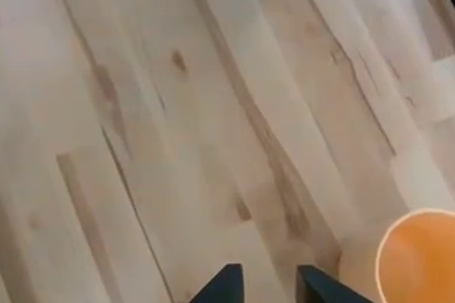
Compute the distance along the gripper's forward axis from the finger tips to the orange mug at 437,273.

It's 8.0 inches.

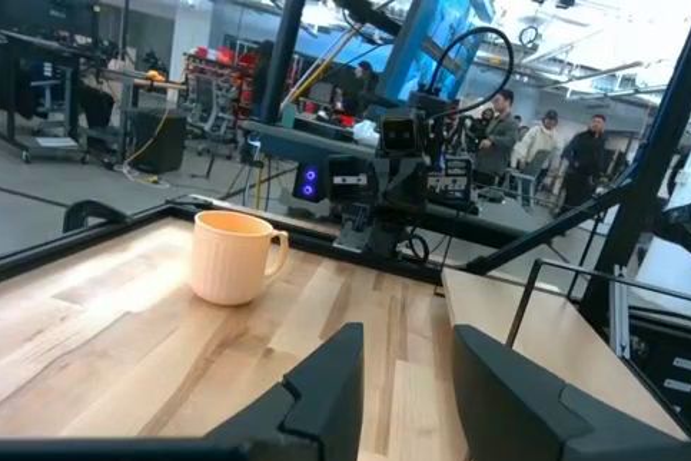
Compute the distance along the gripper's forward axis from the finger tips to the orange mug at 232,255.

It's 11.7 inches.

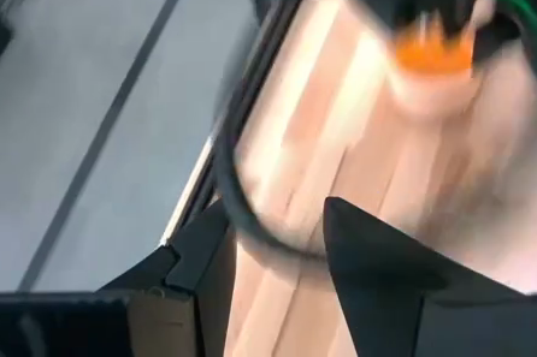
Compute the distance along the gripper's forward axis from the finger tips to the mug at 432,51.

It's 9.4 inches.

